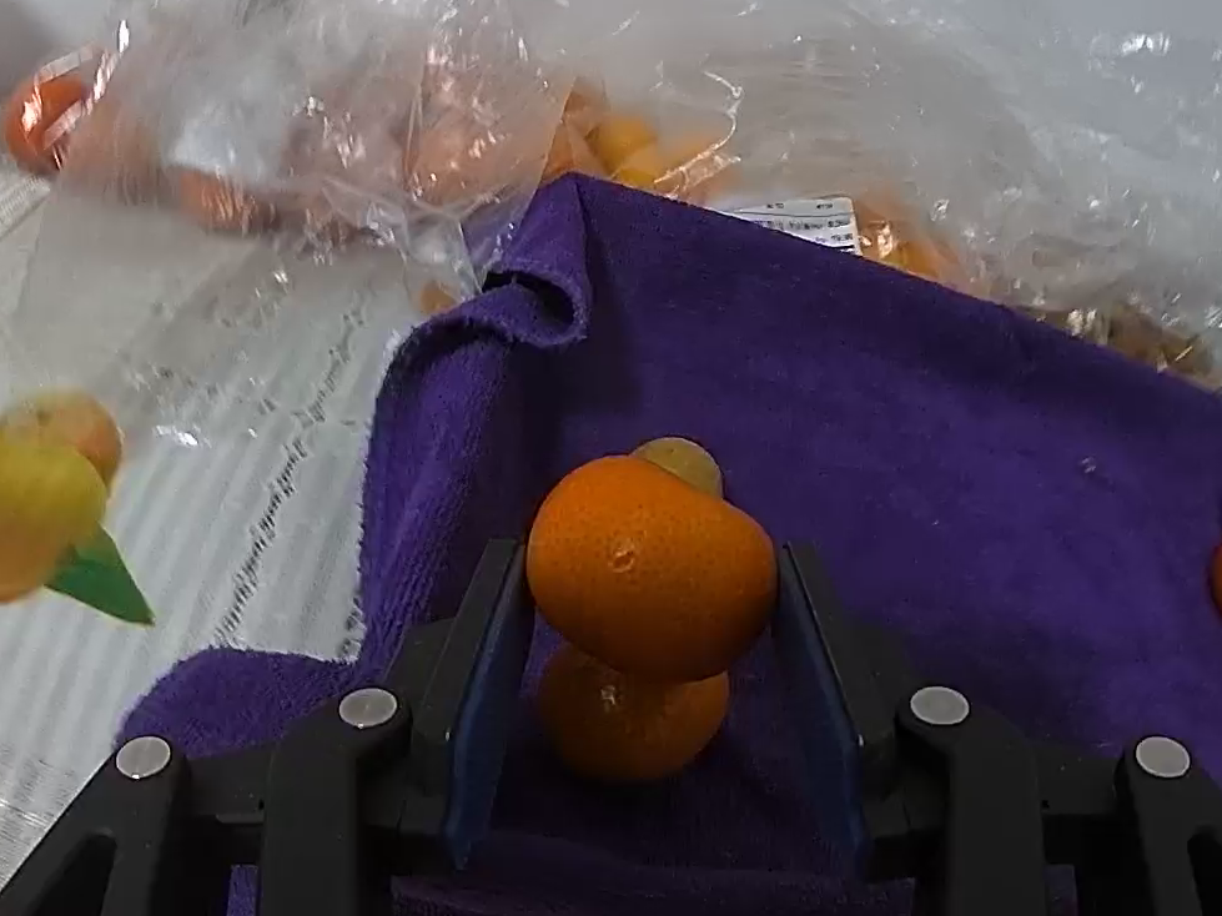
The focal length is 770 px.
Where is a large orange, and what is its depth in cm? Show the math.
Position in the image: (645, 572)
Edge pixels: (537, 514), (758, 632)
Apparent span = sqrt((758 - 537)**2 + (632 - 514)**2) = 251 px
True span ~ 3.6 cm
Depth = focal length * true span / apparent span = 770 * 3.6 / 251 = 11.0 cm
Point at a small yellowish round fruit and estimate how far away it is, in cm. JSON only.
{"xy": [0, 511], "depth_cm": 13.0}
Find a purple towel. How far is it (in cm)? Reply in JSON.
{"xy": [1006, 493], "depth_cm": 23.6}
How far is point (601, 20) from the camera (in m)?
0.30
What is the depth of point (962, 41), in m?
0.29
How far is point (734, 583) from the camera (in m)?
0.10
